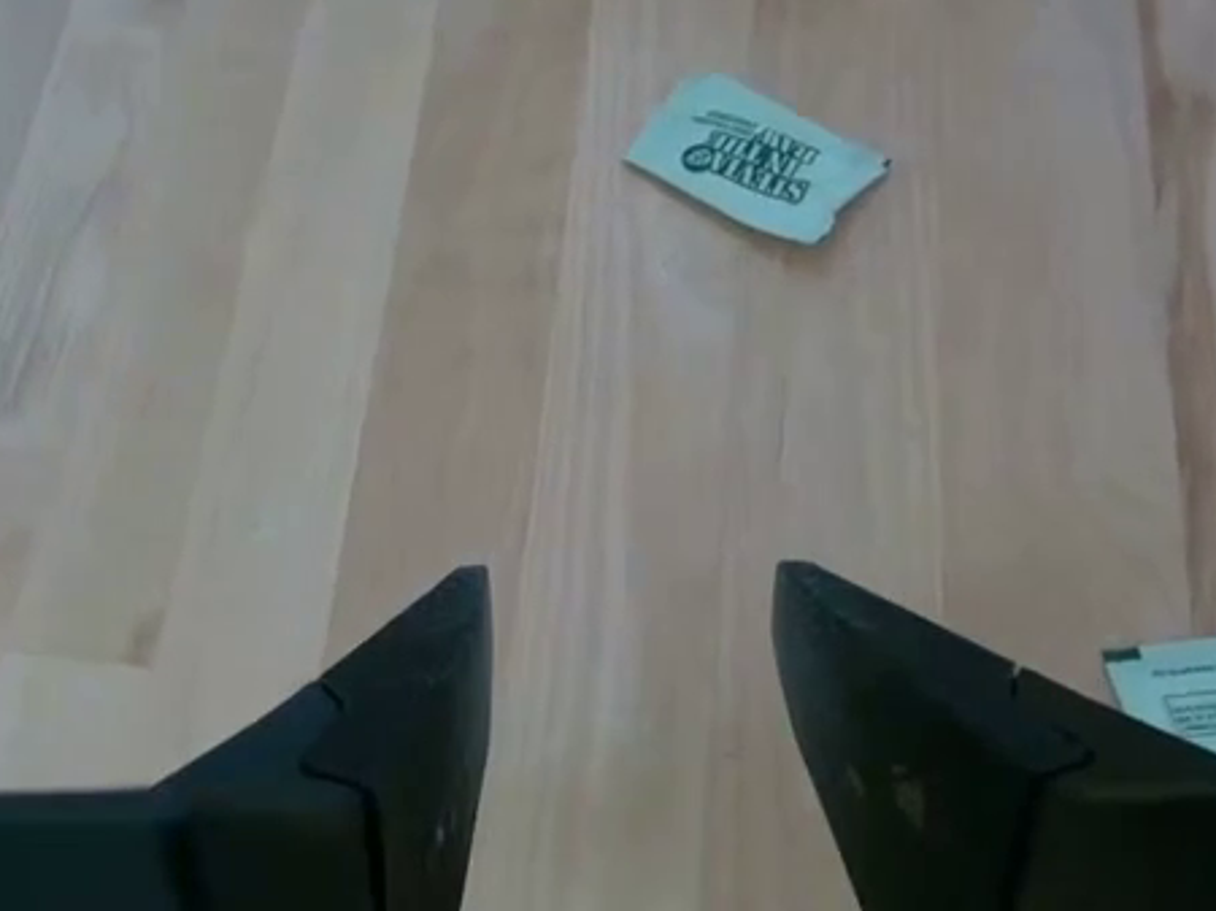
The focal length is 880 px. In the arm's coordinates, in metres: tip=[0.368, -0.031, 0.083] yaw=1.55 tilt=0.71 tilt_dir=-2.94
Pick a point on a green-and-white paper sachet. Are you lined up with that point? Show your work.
Green-and-white paper sachet: at (757, 160)
Going straight down, the gripper lands at: (668, 662)
Offset right in the picture ≈ 0.028 m
Offset up in the picture ≈ 0.125 m
Picture right, in the arm's axes = (cos(yaw), sin(yaw)) = (cos(1.55), sin(1.55)) = (0.021, 1.000)
Picture up, in the arm's axes = (-sin(yaw), cos(yaw)) = (-1.000, 0.021)
Move = offset right · picture right + offset up · picture up = 0.028 · (0.021, 1.000) + 0.125 · (-1.000, 0.021) = (-0.124, 0.031) m
Target = tip + move = (0.368, -0.031) + (-0.124, 0.031) = (0.244, 0.000) m
Length of the move = √((-0.124)² + 0.031²) = 0.128 m
Lined up (within 0.02 m)? 0.128 ≥ 0.02, so no
